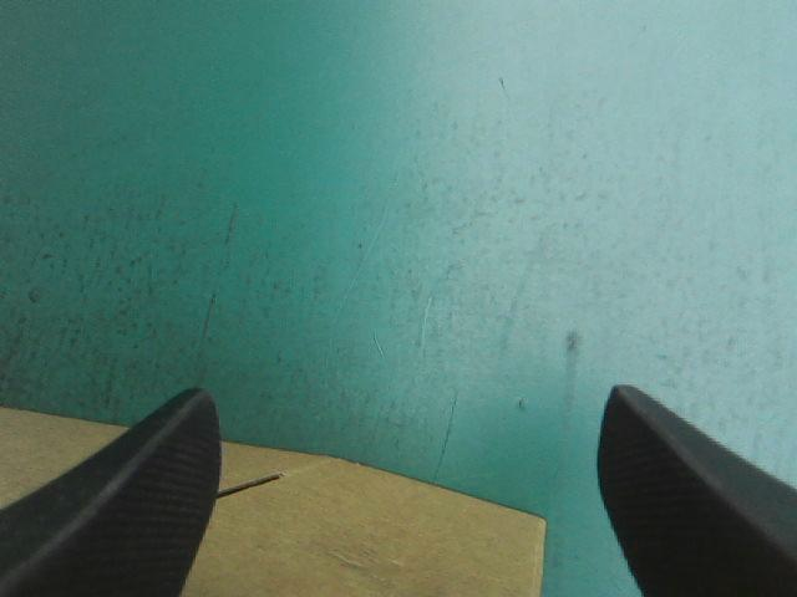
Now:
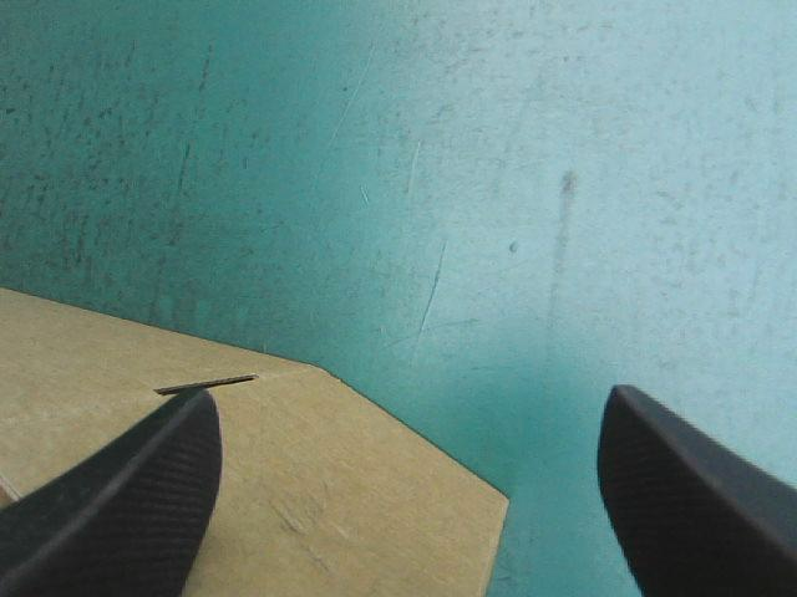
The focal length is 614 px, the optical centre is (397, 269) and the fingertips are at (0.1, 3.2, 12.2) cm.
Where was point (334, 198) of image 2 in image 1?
[350, 348]
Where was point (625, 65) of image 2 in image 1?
[622, 233]
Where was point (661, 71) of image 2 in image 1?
[656, 240]
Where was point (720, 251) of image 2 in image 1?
[720, 416]
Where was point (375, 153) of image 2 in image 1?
[388, 307]
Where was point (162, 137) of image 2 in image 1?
[189, 286]
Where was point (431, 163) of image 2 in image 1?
[442, 318]
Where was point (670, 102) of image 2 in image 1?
[666, 269]
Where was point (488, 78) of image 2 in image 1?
[494, 241]
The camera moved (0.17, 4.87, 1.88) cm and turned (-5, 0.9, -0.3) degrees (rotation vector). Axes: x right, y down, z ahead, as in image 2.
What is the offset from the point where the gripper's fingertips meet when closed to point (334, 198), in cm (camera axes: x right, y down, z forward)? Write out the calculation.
Same point in image 1: (350, 348)
Lens distortion: small
Corrected for the turn = (350, 348) rotated by (5, -0.9, 0.3) degrees = (340, 294)
Parallax in y = 294 - 198 = 96 px
Pixels from centre = 294 - 269 = 25 px
Depth = (focal length · move down - pixels from centre · move ahead) / parallax = (614 · 4.87 - 25 · 1.88) / 96 = (2990.18 - 47) / 96 = 2943.18 / 96 = 30.7 cm
Right of the camera = (x - centre x) · depth / focal length = (334 - 397) · 30.7 / 614 = -3.1 cm
Down from the camera = (y - centre y) · depth / focal length = (198 - 269) · 30.7 / 614 = -3.5 cm
Offset = (right, down, depth) - fingertips = (-3.1, -3.5, 30.7) - (0.1, 3.2, 12.2) = (-3.2, -6.7, 18.5) cm
Would closing now pinch that exact spot? no
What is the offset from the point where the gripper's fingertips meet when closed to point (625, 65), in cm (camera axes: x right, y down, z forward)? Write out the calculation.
Same point in image 1: (622, 233)
Lens distortion: small
Corrected for the turn = (622, 233) rotated by (5, -0.9, 0.3) degrees = (613, 180)
Parallax in y = 180 - 65 = 115 px
Pixels from centre = 180 - 269 = -89 px
Depth = (focal length · move down - pixels from centre · move ahead) / parallax = (614 · 4.87 - (-89) · 1.88) / 115 = (2990.18 - (-167.32)) / 115 = 3157.5 / 115 = 27.5 cm
Right of the camera = (x - centre x) · depth / focal length = (625 - 397) · 27.5 / 614 = 10.2 cm
Down from the camera = (y - centre y) · depth / focal length = (65 - 269) · 27.5 / 614 = -9.1 cm
Offset = (right, down, depth) - fingertips = (10.2, -9.1, 27.5) - (0.1, 3.2, 12.2) = (10.1, -12.3, 15.3) cm
Would closing now pinch that exact spot? no
